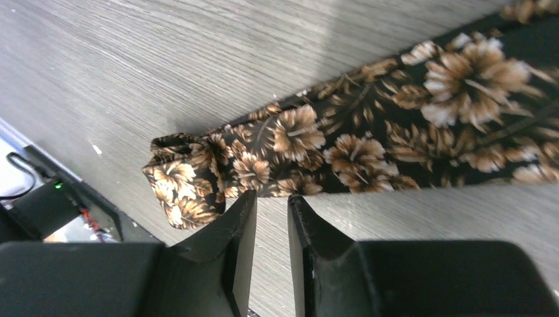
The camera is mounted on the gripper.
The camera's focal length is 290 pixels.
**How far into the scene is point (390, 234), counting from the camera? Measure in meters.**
approx. 0.138 meters

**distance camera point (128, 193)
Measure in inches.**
approx. 12.1 inches

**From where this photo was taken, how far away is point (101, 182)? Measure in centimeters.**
approx. 33.9 centimeters

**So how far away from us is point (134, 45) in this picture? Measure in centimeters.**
approx. 16.4 centimeters

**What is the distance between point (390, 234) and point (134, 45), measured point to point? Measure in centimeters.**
approx. 17.4 centimeters

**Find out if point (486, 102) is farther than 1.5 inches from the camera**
yes

